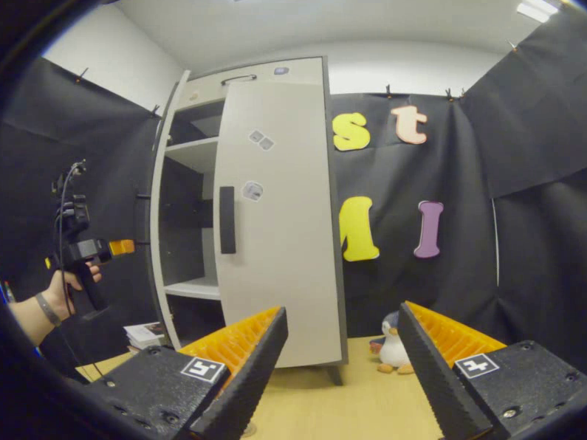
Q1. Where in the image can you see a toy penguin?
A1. x=390, y=346

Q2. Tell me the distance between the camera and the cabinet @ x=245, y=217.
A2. Approximately 20.1 inches.

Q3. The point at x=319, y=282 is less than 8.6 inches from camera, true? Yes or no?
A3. No.

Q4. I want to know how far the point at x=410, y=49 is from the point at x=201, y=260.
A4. Approximately 83.8 inches.

